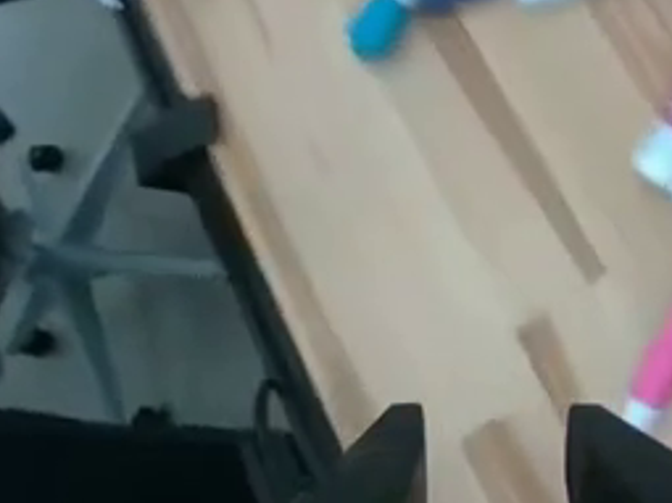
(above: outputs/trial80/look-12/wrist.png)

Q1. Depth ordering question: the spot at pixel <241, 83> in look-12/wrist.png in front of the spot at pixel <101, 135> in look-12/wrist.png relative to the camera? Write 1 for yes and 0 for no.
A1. 1

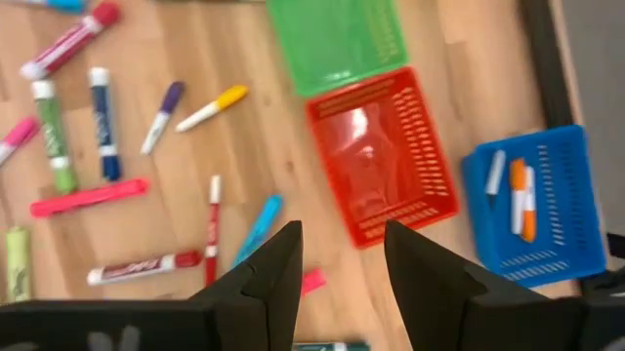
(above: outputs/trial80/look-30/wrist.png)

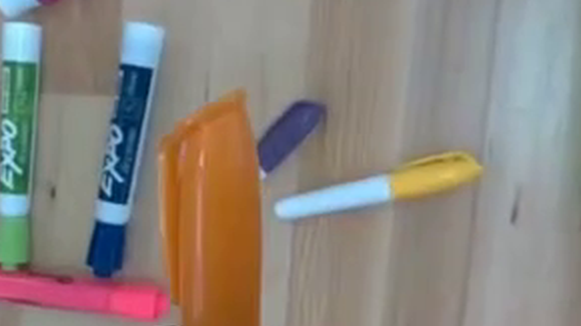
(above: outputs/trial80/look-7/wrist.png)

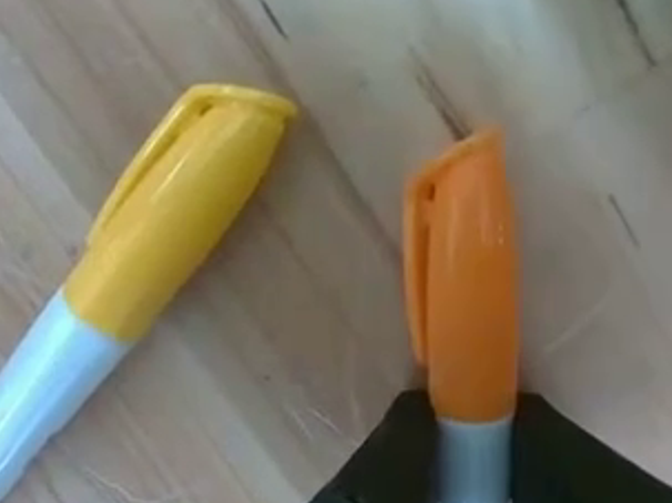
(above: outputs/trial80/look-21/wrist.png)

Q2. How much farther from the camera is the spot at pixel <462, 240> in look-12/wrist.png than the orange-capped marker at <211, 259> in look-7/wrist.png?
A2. 24.8 cm

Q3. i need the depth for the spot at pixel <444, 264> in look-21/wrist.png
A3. about 8.9 cm

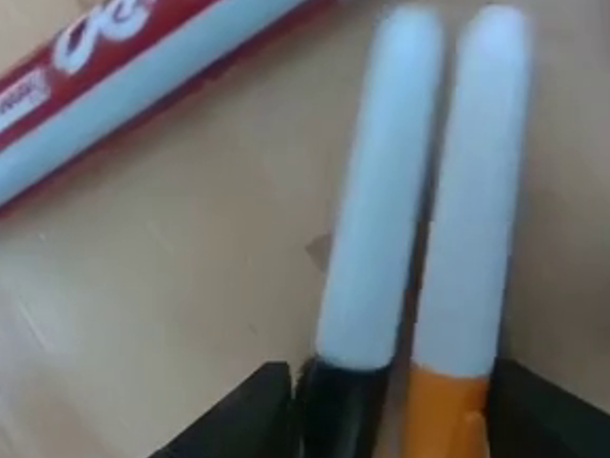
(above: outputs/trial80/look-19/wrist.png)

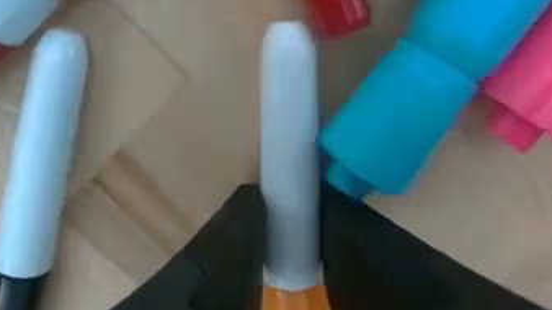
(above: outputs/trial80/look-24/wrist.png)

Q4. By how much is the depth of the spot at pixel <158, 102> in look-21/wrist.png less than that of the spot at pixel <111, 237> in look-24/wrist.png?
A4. 2.1 cm

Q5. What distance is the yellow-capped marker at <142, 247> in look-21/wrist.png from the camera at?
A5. about 8.5 cm

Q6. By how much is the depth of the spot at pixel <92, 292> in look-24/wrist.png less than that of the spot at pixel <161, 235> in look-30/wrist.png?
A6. 23.8 cm

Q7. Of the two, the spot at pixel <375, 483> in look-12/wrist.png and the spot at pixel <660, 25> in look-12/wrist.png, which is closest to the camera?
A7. the spot at pixel <375, 483> in look-12/wrist.png

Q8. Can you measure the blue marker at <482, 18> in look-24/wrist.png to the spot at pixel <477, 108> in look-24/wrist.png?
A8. about 2.4 cm

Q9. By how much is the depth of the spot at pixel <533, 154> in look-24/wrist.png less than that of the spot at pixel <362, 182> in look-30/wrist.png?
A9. 25.8 cm

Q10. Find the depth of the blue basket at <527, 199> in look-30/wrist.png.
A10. about 35.6 cm

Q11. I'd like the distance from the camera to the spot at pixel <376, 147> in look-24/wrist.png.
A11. about 8.7 cm

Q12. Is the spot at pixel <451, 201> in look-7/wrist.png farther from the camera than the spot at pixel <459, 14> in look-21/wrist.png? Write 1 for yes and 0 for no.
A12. 1

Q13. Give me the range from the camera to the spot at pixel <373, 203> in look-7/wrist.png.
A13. about 30.0 cm

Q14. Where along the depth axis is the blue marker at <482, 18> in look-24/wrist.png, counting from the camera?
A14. about 8.0 cm

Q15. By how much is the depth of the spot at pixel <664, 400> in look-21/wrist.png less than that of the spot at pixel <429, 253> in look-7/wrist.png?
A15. 21.3 cm

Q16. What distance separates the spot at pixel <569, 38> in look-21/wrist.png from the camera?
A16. about 8.5 cm

